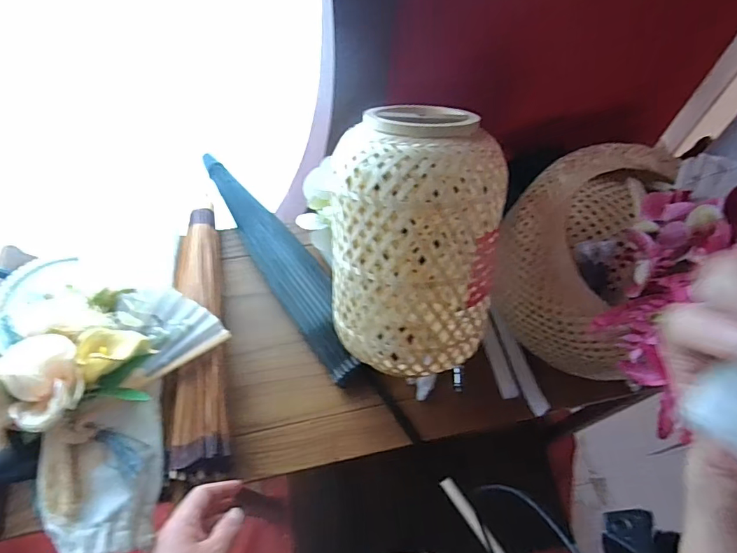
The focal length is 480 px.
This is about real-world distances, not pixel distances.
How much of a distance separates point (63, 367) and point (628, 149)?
0.72 meters

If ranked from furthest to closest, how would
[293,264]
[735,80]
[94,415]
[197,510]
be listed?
[735,80], [293,264], [94,415], [197,510]

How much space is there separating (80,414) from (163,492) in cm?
12.9

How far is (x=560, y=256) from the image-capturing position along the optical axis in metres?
0.55

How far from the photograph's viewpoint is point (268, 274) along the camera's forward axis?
72.2cm

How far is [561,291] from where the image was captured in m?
0.55

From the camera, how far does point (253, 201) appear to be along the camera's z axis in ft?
2.52

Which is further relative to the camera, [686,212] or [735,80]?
[735,80]

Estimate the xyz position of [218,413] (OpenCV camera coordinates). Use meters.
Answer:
(-0.180, 0.165, 0.578)

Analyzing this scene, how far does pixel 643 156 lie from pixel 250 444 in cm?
62.9

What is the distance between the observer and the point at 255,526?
127.6 cm

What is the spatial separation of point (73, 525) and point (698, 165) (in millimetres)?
795

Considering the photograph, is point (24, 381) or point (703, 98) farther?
point (703, 98)

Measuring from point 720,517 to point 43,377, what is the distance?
0.59 meters

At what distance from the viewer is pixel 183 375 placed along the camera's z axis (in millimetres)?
601

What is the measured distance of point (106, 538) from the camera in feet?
1.67

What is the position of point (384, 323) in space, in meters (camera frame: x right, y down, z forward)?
(0.018, 0.050, 0.518)

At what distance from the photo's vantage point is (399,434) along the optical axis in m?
0.64

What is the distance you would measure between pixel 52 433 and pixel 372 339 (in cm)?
37.0

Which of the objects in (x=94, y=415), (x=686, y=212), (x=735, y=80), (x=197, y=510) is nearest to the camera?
(x=197, y=510)

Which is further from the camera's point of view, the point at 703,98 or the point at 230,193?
the point at 703,98

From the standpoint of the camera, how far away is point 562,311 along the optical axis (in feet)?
1.79

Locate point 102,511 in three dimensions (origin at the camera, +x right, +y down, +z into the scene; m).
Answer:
(-0.285, 0.252, 0.519)
